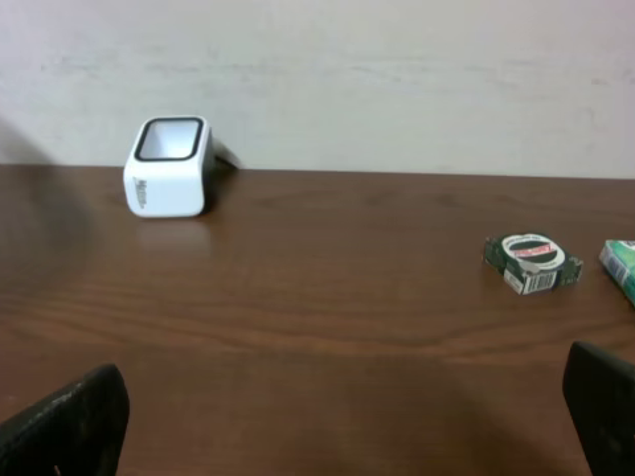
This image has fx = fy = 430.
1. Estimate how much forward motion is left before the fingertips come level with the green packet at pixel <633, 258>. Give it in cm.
Looks like 26.6 centimetres.
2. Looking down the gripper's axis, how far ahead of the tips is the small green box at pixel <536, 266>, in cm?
The small green box at pixel <536, 266>: 26.1 centimetres.
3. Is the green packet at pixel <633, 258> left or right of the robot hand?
Right, as far as I can tell.
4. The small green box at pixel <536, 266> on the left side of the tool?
Nope
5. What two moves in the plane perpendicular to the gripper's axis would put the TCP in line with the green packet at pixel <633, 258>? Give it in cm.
It's 26.4 centimetres right and 10.4 centimetres down.
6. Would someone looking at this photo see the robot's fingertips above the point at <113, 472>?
Yep.
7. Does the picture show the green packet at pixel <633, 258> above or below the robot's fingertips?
The green packet at pixel <633, 258> appears above the robot's fingertips in the picture.
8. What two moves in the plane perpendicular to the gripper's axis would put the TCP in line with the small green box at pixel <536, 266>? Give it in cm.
You'd move 17.7 centimetres right and 10.9 centimetres down.
